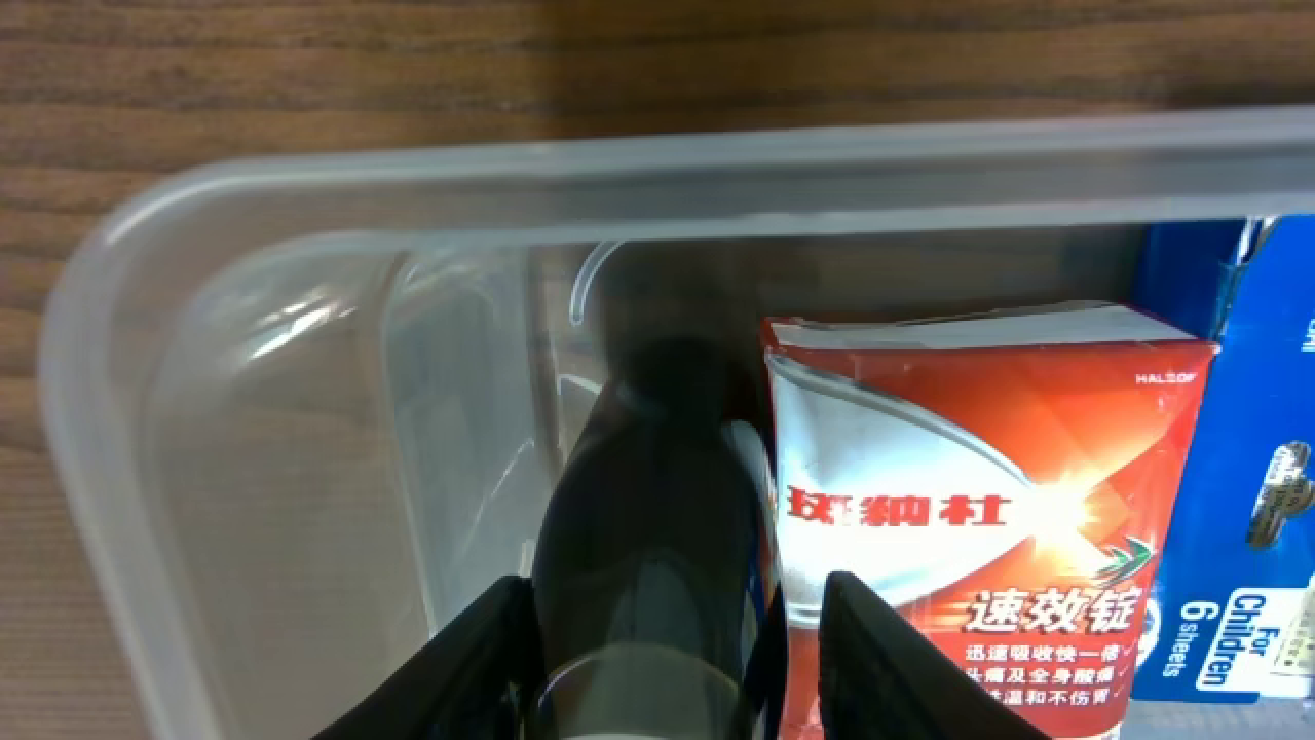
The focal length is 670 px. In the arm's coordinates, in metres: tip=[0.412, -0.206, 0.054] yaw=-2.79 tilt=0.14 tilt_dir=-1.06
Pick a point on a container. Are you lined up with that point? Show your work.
Container: at (340, 321)
Where the gripper would land: (666, 437)
Offset right in the image ~ -0.070 m
Offset up in the image ~ 0.027 m
Image right, in the arm's axes = (cos(yaw), sin(yaw)) = (cos(-2.79), sin(-2.79)) = (-0.939, -0.344)
Image up, in the arm's axes = (-sin(yaw), cos(yaw)) = (0.344, -0.939)
Move = offset right * image right + offset up * image up = -0.070 * (-0.939, -0.344) + 0.027 * (0.344, -0.939) = (0.075, -0.001) m
Target = tip + move = (0.412, -0.206) + (0.075, -0.001) = (0.487, -0.207) m
Length of the move = sqrt(0.075**2 + (-0.001)**2) = 0.075 m
Lined up (within 0.02 m)? 0.075 >= 0.02, so no
